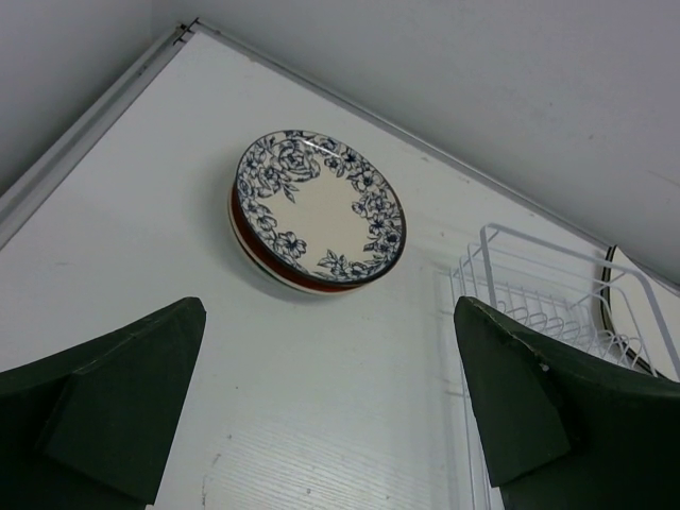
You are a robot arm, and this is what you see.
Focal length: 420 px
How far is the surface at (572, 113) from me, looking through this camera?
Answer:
66.8 cm.
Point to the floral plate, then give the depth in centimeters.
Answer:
(320, 205), 52.5 cm
